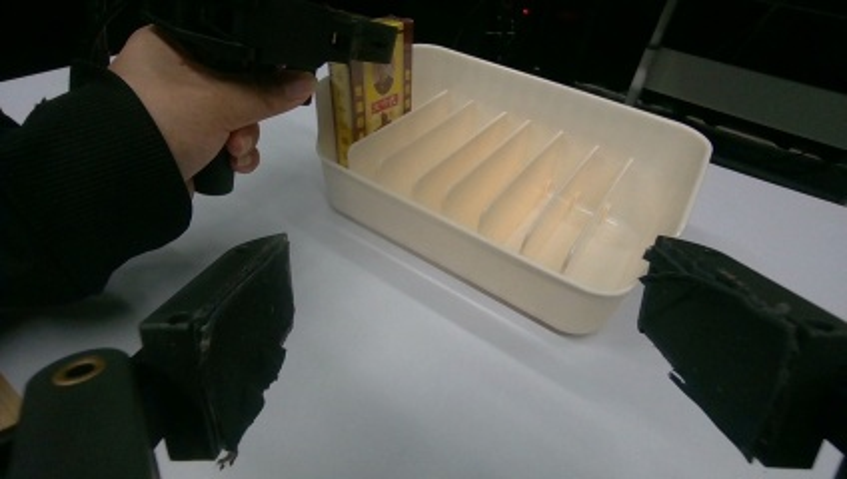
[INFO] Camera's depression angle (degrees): 42
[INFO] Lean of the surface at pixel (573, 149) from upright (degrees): 13
